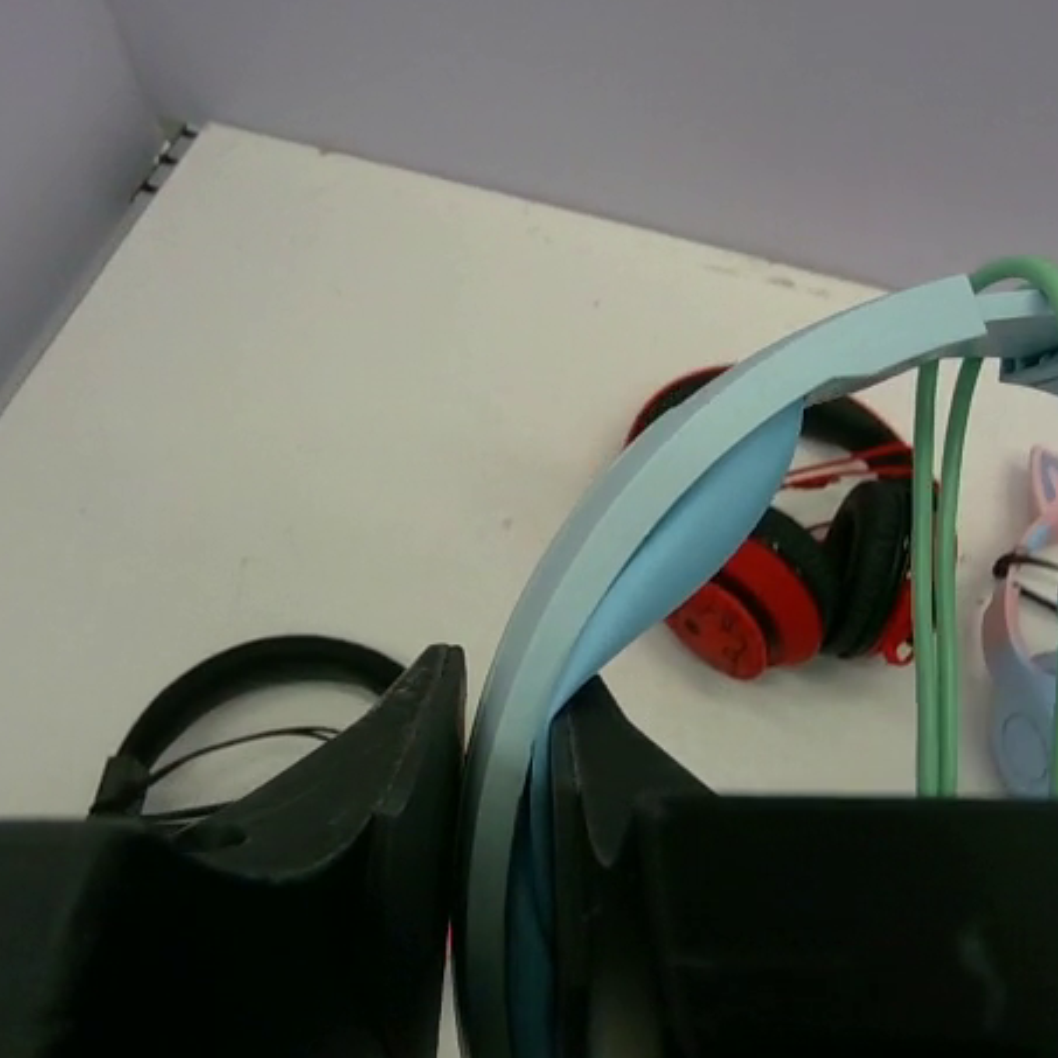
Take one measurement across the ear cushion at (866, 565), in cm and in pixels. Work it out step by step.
Physical span ~ 8.0 cm
Endpoints: (866, 482), (866, 652)
Span in the image = 652 - 482 = 170 px
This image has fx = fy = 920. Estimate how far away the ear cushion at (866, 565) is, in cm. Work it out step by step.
Distance = focal length * physical span / span in the image = 920 * 8.0 / 170 = 43.3 cm
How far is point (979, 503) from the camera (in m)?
0.52
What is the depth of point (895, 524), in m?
0.41
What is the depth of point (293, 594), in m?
0.48
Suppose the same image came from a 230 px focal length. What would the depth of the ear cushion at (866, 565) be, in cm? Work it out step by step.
Distance = focal length * physical span / span in the image = 230 * 8.0 / 170 = 10.8 cm
